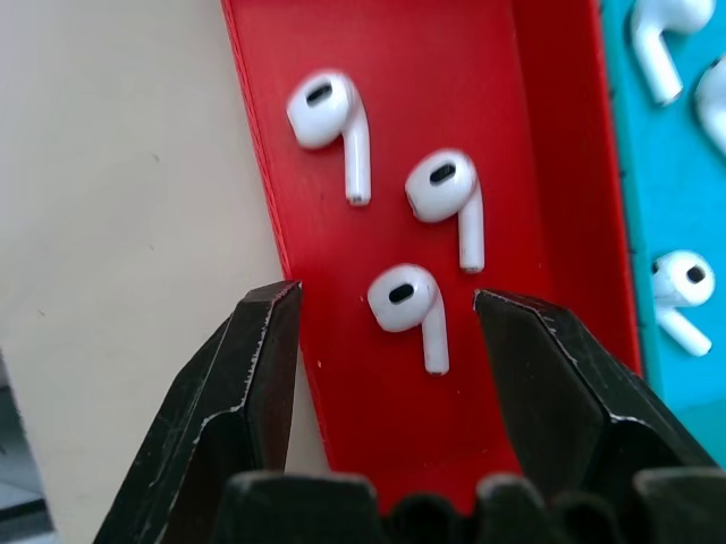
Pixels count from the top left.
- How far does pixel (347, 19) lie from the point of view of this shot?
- 110 millimetres
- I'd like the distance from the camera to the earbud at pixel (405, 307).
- 106 millimetres
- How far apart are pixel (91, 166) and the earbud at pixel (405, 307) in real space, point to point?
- 87 millimetres
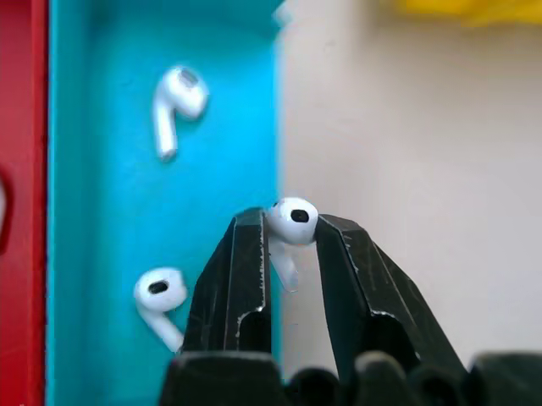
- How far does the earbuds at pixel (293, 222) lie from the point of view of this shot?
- 97 millimetres
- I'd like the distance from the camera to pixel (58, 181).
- 94 millimetres
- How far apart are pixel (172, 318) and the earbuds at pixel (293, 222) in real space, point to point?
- 61 millimetres
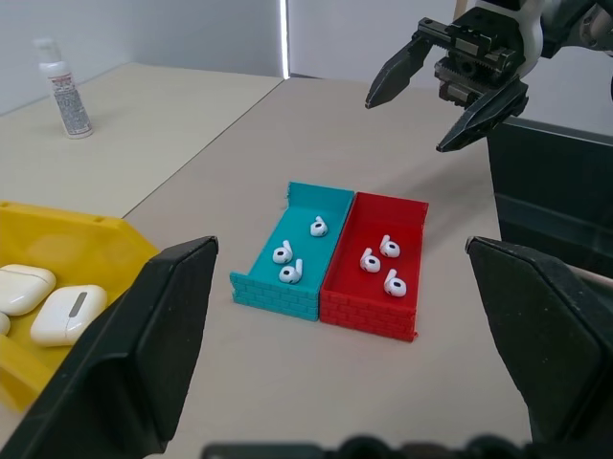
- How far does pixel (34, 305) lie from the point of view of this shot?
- 293 millimetres
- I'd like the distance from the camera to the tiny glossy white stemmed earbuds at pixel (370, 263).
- 328 millimetres
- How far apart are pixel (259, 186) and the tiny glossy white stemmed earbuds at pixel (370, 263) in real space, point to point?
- 186 millimetres
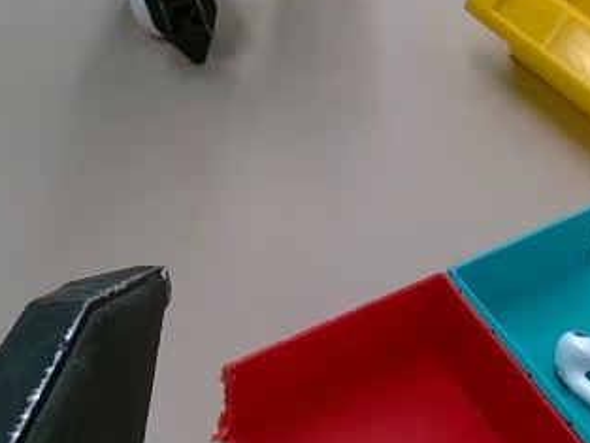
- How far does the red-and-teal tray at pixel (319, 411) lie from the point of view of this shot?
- 218 millimetres
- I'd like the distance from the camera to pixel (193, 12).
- 325 millimetres
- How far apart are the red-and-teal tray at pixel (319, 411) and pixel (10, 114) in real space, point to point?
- 181 millimetres
